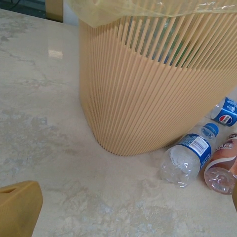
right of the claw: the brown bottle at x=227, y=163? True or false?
true
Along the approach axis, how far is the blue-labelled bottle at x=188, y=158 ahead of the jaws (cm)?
Approximately 17 cm.
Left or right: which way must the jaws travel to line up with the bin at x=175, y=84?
It's right for the bin at x=175, y=84.
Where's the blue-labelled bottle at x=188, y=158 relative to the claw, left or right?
It's right for the blue-labelled bottle at x=188, y=158.
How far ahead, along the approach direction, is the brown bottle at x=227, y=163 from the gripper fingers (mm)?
173 mm from the fingertips.
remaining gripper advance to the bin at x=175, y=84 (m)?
About 0.12 m.
